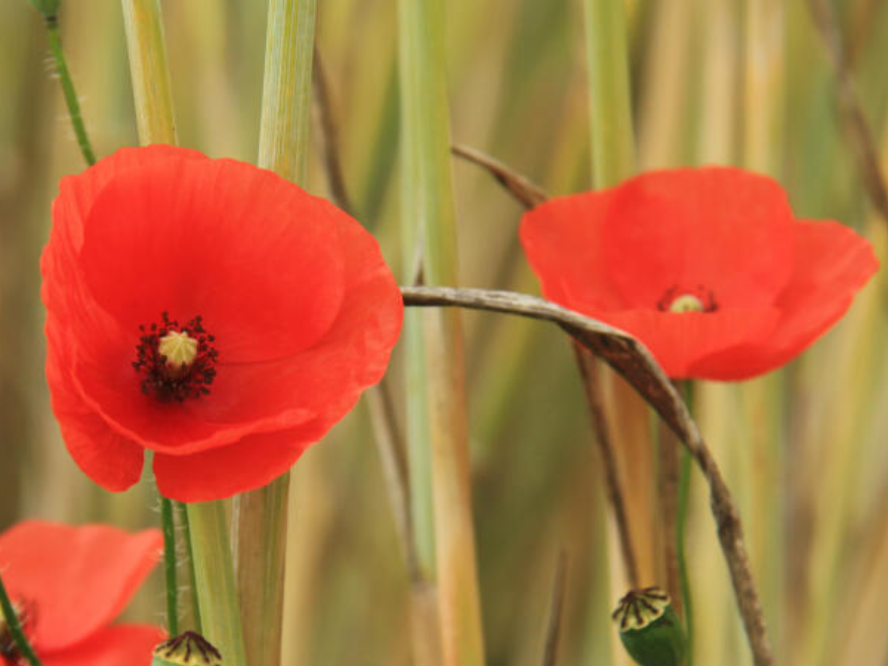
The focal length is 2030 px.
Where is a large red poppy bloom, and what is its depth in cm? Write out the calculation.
Location: (206, 318)
Opposite edges: (43, 289), (388, 355)
Size in the image = sqrt((388 - 43)**2 + (355 - 289)**2) = 351 px
Actual size ~ 5.3 cm
Distance = focal length * actual size / size in the image = 2030 * 5.3 / 351 = 30.7 cm
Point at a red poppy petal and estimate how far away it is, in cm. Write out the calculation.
Location: (219, 252)
Opposite edges: (85, 228), (376, 255)
Size in the image = sqrt((376 - 85)**2 + (255 - 228)**2) = 292 px
Actual size ~ 4.4 cm
Distance = focal length * actual size / size in the image = 2030 * 4.4 / 292 = 30.6 cm
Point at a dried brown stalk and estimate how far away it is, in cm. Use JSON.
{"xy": [724, 515], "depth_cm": 32.6}
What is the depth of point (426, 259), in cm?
35.4
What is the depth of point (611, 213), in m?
0.356
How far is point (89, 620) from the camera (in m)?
0.360
